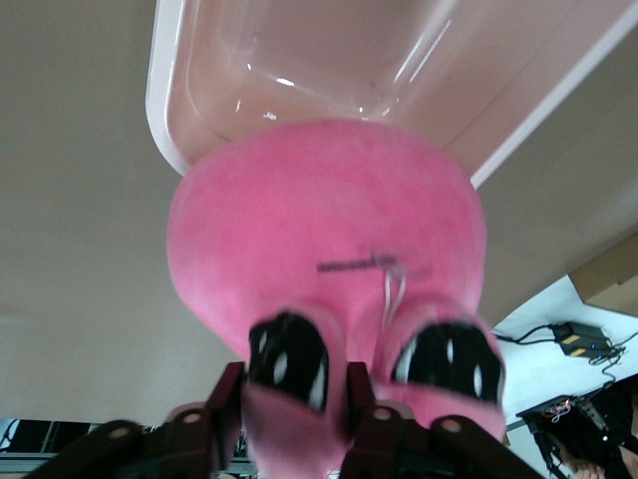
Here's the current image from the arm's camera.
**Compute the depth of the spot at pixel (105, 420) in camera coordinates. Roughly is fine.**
The depth of the spot at pixel (105, 420) is 101 cm.

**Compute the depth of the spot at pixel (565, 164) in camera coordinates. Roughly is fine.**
The depth of the spot at pixel (565, 164) is 47 cm.

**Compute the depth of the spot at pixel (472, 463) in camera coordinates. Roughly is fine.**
The depth of the spot at pixel (472, 463) is 9 cm.

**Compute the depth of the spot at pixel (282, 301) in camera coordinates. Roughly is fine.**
The depth of the spot at pixel (282, 301) is 17 cm.

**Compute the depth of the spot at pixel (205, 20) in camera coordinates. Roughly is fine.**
The depth of the spot at pixel (205, 20) is 31 cm.

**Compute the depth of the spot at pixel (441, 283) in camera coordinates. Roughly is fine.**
The depth of the spot at pixel (441, 283) is 19 cm.

